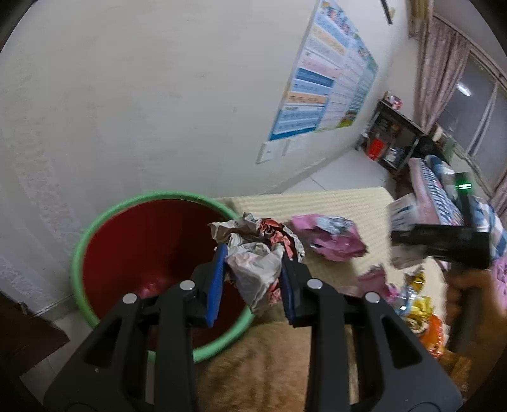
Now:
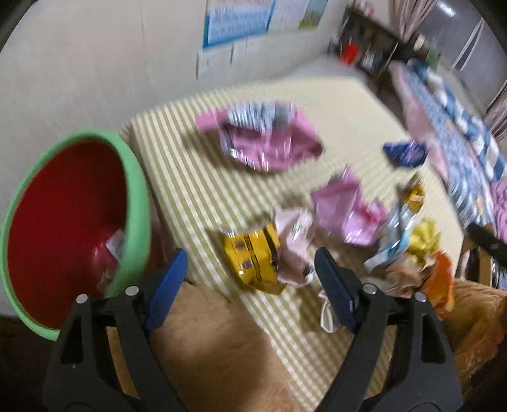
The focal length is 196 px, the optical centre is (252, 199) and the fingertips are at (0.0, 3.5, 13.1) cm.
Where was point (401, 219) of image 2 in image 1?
[407, 295]
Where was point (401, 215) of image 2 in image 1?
[407, 292]
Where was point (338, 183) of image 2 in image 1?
[374, 272]
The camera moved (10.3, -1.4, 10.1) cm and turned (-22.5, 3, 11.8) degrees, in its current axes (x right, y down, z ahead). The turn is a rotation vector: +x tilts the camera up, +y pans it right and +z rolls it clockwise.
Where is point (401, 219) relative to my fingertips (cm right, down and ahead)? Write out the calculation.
Match in image 1: (407, 295)
Lens distortion: too large to triangulate
Estimated depth ≈ 16.2 cm
Right of the camera ≈ 15.7 cm
Down from the camera ≈ 2.1 cm
From the fingertips = (right, down, depth) - fingertips = (15.7, 2.1, 16.2) - (0.0, 3.5, 13.1) = (15.7, -1.4, 3.1) cm
Between the fingers? no
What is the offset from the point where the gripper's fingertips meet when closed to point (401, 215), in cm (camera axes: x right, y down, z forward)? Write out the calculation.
Match in image 1: (407, 292)
Lens distortion: too large to triangulate
Estimated depth ≈ 16.6 cm
Right of the camera ≈ 16.1 cm
Down from the camera ≈ 1.7 cm
From the fingertips = (right, down, depth) - fingertips = (16.1, 1.7, 16.6) - (0.0, 3.5, 13.1) = (16.1, -1.8, 3.5) cm
Between the fingers? no
